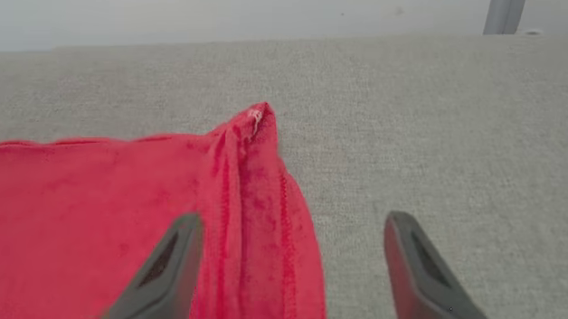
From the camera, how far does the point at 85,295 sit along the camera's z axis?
0.184m

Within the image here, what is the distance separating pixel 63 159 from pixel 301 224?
0.449 feet

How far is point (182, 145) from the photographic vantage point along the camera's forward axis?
0.797 ft

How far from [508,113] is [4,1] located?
1.772 feet

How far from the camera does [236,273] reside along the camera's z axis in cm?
17.8

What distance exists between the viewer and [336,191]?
22.3 cm

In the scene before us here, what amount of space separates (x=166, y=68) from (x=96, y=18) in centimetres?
25.8

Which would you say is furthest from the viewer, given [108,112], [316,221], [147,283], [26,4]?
[26,4]

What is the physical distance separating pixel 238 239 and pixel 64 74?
0.226 meters

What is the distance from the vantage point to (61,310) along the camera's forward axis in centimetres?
18.0

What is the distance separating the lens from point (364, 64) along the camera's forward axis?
321 millimetres

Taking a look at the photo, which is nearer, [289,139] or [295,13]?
[289,139]

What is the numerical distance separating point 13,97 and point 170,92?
115 mm

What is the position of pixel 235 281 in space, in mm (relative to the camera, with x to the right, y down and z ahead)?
(-19, 47, 175)

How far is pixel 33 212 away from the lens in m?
0.217

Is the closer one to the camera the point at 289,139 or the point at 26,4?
the point at 289,139

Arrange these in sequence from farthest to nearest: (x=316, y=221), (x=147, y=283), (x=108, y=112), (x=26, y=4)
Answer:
(x=26, y=4), (x=108, y=112), (x=316, y=221), (x=147, y=283)

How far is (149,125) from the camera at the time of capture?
0.887 ft

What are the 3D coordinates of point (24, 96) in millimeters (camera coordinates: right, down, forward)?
(-181, -44, 310)

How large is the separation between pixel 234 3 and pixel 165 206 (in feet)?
1.193

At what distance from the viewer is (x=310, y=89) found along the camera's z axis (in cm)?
29.5

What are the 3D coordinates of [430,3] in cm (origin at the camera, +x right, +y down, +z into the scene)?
(17.0, -18.3, 51.8)
